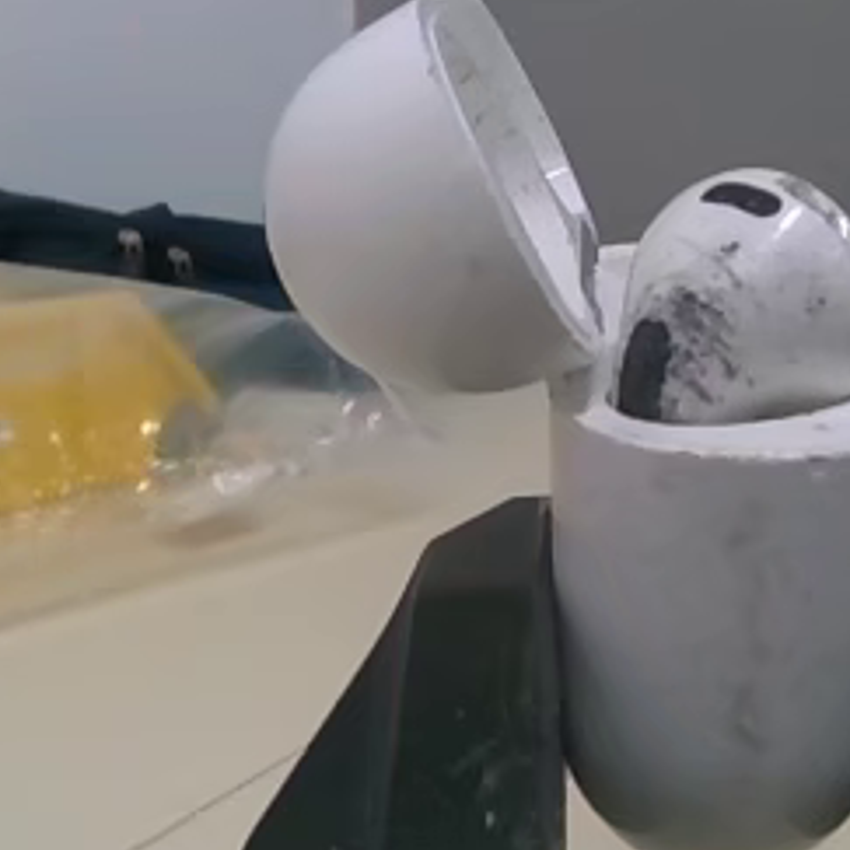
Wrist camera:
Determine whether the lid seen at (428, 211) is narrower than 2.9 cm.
Yes
